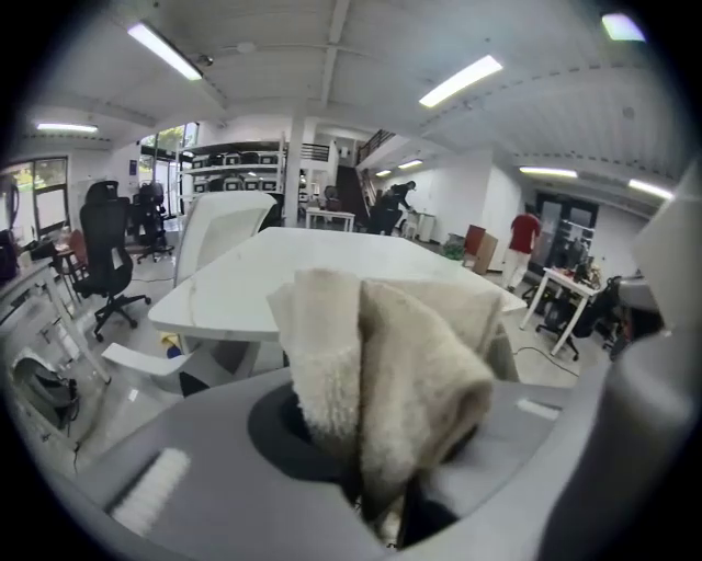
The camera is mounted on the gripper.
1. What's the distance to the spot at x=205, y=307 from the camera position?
Approximately 0.5 ft.
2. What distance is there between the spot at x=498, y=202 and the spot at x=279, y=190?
Approximately 14.4 ft.
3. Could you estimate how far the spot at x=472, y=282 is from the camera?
Approximately 1.2 ft.
